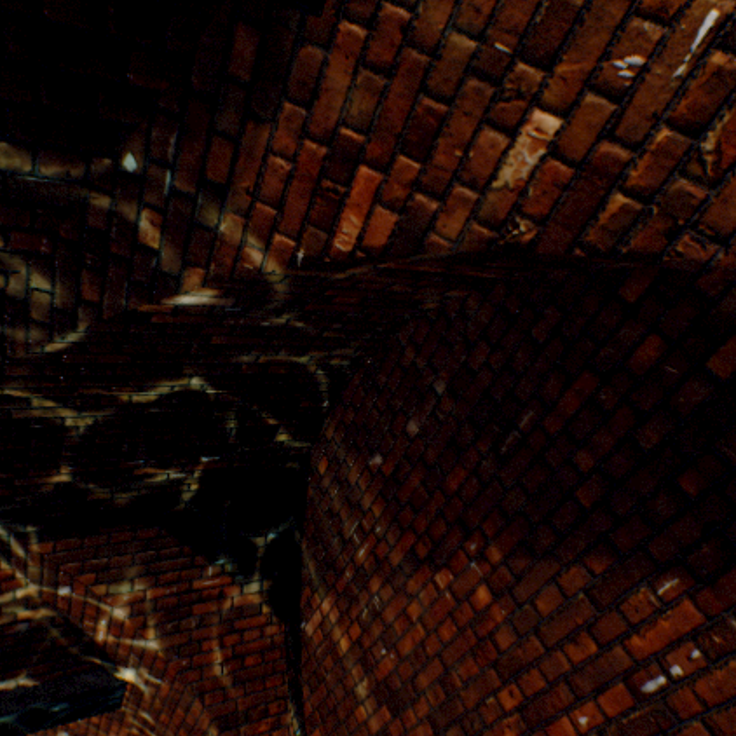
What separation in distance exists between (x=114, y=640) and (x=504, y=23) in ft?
13.5

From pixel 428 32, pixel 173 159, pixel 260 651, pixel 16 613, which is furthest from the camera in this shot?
pixel 260 651

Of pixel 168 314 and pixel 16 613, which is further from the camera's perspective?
pixel 16 613

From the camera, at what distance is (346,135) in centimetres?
167

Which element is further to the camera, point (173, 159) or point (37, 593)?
point (37, 593)

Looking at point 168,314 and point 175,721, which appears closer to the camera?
point 168,314

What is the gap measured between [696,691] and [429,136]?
183 cm

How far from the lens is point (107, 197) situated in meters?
1.84

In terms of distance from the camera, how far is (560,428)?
219 cm

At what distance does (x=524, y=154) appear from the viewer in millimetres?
1547

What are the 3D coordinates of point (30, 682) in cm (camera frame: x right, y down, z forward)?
(-244, 228, 363)

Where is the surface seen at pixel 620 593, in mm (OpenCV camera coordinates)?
(839, 776, 1993)

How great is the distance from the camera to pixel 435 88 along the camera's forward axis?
1.56 m

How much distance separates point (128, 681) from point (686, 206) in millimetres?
4531

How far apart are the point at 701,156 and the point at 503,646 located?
1946 mm

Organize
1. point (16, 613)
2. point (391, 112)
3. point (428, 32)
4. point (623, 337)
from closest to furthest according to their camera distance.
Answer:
1. point (428, 32)
2. point (391, 112)
3. point (623, 337)
4. point (16, 613)

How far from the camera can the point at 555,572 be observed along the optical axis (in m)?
2.20

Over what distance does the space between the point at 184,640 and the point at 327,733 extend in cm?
114

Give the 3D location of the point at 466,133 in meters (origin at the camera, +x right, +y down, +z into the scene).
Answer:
(0.25, -0.62, 1.58)

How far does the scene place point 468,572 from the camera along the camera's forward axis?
257cm

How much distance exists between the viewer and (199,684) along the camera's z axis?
3.71 m

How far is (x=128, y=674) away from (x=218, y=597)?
0.99 meters

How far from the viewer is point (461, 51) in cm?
150
